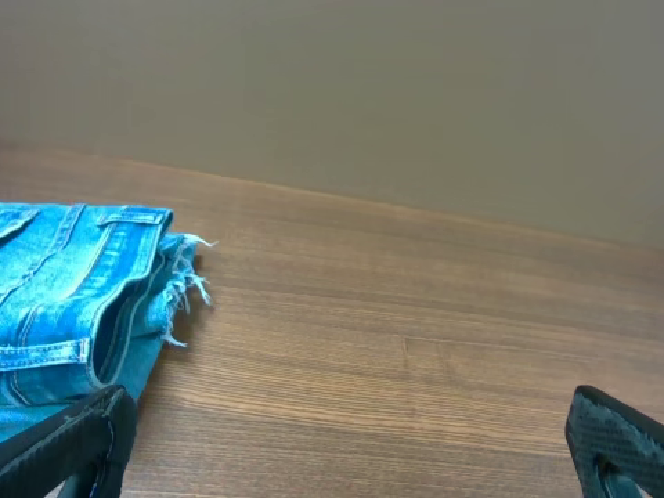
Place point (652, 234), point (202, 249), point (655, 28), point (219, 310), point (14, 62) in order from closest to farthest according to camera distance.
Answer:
point (219, 310) < point (202, 249) < point (655, 28) < point (14, 62) < point (652, 234)

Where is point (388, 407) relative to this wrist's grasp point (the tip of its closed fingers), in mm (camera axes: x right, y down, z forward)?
(36, 77, 218)

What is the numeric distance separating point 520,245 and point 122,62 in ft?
1.778

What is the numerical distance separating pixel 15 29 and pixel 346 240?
0.452 m

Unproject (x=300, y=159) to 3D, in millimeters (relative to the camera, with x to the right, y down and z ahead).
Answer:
(-40, -117, 596)

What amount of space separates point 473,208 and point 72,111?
0.539 meters

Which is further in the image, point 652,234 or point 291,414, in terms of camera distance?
point 652,234

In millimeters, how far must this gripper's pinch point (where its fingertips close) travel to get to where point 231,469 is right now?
197

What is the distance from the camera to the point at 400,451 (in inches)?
11.18

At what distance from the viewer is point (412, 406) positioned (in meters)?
0.318

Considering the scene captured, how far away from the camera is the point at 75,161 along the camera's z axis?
0.572 meters

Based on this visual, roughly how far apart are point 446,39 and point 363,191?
0.214 meters

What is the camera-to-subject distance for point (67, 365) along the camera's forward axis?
0.225m

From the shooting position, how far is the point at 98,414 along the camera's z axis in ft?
0.278

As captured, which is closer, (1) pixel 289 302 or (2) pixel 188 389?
(2) pixel 188 389

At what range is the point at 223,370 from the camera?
1.054ft

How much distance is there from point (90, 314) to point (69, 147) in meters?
0.450

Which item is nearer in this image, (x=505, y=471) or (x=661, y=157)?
(x=505, y=471)

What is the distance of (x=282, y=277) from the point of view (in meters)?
0.430

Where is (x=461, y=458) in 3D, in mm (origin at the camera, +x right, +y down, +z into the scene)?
(84, 136, 286)

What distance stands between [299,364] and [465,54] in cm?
40.7

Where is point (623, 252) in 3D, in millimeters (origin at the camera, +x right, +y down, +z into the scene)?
(413, 5, 612)

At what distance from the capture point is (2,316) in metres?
0.269

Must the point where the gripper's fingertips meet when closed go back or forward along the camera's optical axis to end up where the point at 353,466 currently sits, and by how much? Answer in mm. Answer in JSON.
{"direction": "forward", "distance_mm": 176}

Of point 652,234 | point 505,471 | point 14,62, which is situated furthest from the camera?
point 652,234

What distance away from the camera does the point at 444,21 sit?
50.2 centimetres

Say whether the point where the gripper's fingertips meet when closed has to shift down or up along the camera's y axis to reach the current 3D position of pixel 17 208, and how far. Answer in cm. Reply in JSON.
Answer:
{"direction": "up", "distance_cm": 6.7}
